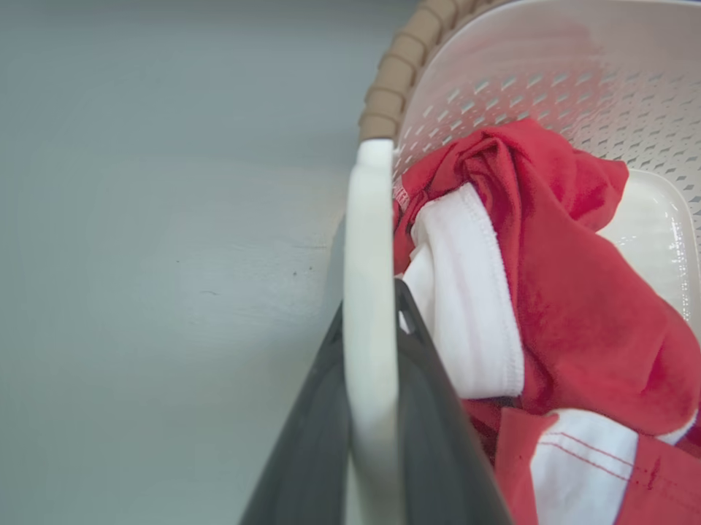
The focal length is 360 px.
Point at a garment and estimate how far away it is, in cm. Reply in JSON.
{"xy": [615, 365], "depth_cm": 12.5}
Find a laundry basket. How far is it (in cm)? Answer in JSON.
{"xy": [686, 88], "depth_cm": 16.4}
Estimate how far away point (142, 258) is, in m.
0.210
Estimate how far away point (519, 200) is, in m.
0.144
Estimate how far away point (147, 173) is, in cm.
21.0
